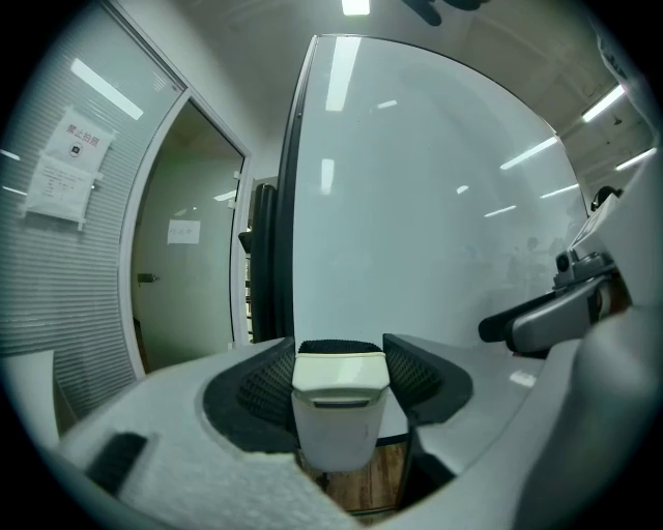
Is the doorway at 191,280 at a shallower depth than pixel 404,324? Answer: No
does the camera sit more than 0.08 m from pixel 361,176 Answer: Yes
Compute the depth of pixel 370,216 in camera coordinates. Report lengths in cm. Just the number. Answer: 15.4
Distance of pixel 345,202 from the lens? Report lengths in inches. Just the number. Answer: 6.1
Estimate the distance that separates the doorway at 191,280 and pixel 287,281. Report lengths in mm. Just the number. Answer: 1383
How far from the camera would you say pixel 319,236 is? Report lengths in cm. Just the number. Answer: 15.2
